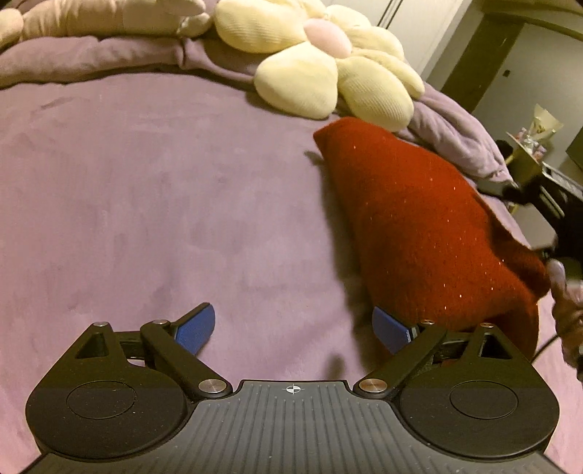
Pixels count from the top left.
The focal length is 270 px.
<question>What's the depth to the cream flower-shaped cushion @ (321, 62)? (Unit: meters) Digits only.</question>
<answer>0.437</answer>
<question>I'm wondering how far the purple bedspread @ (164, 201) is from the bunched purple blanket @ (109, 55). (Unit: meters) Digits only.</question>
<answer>0.388</answer>
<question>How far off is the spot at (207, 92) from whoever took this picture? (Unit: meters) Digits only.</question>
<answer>0.398</answer>
